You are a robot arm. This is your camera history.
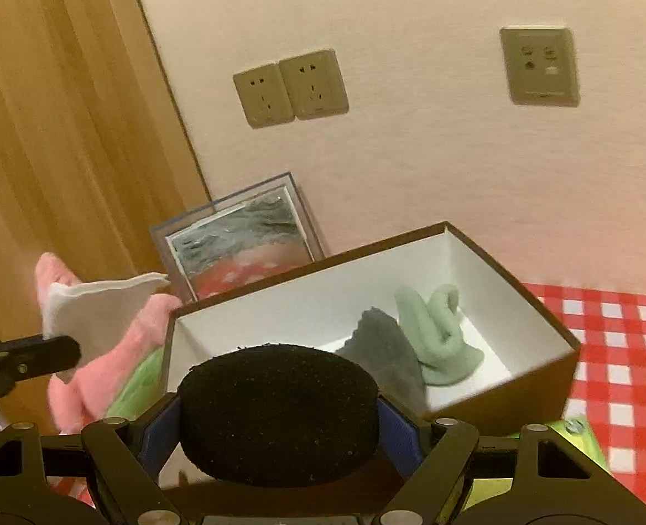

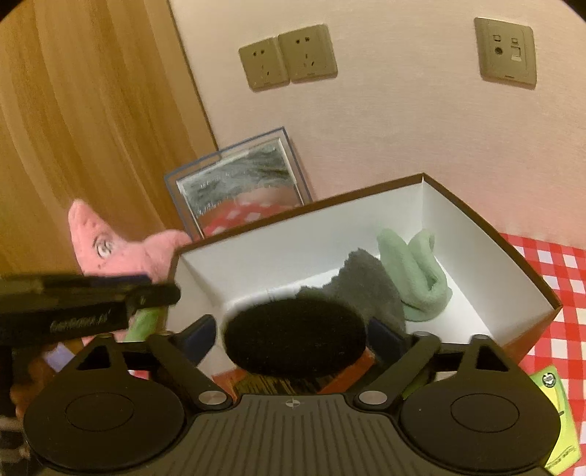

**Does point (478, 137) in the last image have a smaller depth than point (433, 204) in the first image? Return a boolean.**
true

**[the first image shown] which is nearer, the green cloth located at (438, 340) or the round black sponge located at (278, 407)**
the round black sponge

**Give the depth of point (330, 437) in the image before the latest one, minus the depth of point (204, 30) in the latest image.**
-257 millimeters

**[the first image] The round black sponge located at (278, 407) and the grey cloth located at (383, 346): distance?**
approximately 307 millimeters

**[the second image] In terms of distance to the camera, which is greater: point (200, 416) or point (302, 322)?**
point (302, 322)

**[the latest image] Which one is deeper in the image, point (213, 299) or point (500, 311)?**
point (213, 299)

